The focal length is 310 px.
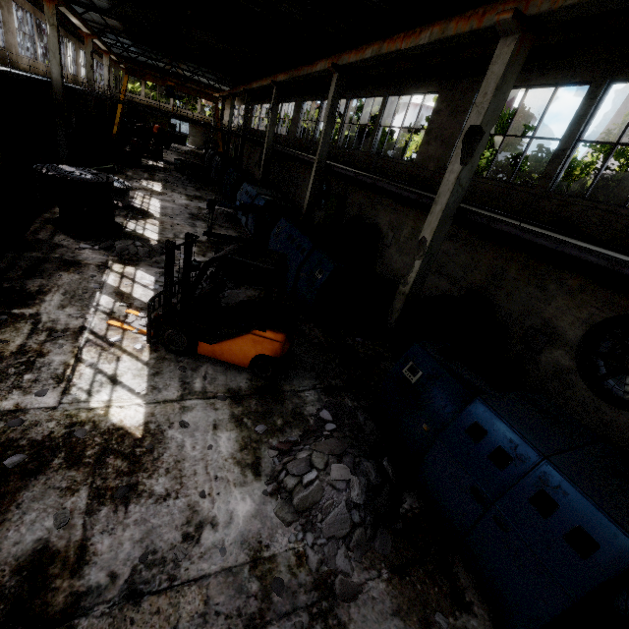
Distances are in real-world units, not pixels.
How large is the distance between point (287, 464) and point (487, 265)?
9.08m

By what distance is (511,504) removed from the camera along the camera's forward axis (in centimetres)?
383

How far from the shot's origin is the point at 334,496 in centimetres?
434

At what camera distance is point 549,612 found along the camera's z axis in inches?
132

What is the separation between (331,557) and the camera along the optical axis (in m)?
3.92

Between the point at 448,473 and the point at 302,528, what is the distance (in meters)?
2.22

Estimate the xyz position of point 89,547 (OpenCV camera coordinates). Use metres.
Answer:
(-2.44, 2.53, 3.41)

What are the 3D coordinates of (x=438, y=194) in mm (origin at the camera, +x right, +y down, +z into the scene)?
(3311, -3206, 8375)

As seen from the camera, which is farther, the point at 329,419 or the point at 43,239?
the point at 43,239

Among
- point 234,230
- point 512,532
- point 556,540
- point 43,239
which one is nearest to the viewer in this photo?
point 556,540

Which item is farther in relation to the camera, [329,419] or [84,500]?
[329,419]

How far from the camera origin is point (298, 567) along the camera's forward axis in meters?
3.74

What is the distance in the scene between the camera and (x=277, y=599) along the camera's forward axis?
3.44m

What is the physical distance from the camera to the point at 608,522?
3221 millimetres

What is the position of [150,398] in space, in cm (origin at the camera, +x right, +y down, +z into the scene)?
(-279, 143, 536)

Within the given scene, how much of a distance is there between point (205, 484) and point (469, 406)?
3.91m

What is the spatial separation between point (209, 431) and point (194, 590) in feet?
6.78

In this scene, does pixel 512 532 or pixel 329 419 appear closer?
pixel 512 532

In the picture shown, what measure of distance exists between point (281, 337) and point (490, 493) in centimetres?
396

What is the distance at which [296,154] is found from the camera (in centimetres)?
1928

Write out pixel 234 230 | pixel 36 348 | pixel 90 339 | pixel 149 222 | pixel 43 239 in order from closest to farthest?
pixel 36 348 → pixel 90 339 → pixel 43 239 → pixel 149 222 → pixel 234 230

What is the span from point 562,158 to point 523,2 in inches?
149

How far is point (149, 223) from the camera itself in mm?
13227
